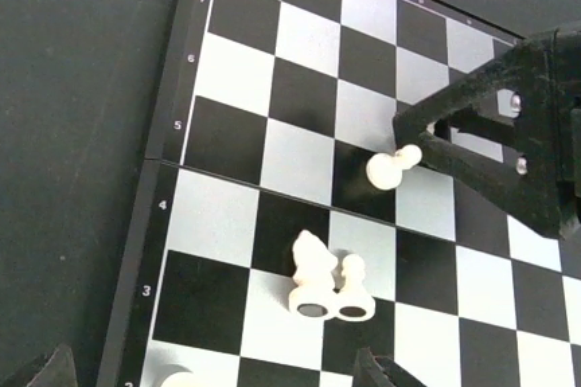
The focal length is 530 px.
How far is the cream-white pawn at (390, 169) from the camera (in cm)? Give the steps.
Real size ≈ 2.2 cm
Edge pixels: (367, 176), (420, 161)
Apparent size = √((420 − 367)² + (176 − 161)²) = 55 px
Depth = focal length × real size ÷ apparent size = 530 × 2.2 ÷ 55 = 21.2 cm
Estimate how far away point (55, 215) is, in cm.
19.1
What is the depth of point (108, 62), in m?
0.219
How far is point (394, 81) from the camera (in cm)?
25.0
